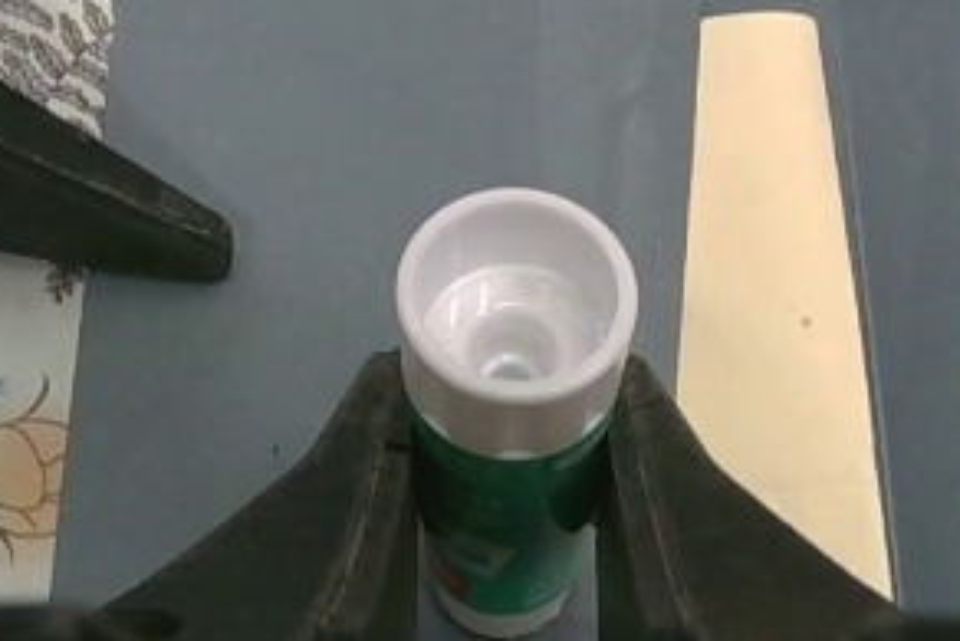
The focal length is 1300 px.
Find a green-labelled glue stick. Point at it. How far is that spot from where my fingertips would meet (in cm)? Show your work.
Where the fingertips would meet: pixel (518, 388), depth ≈ 14.9 cm
Green-labelled glue stick: pixel (517, 290), depth ≈ 10.7 cm
Ahead = object depth - fingertip depth = 10.7 - 14.9 = -4.2 cm
Right of the fingertips ≈ 0.0 cm
Down from the fingertips ≈ -1.3 cm
Total distance = √(ahead² + right² + down²) = √((-4.2)² + 0.0² + (-1.3)²) = 4.4 cm
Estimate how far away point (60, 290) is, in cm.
18.3
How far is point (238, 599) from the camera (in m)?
0.082
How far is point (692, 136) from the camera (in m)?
0.189
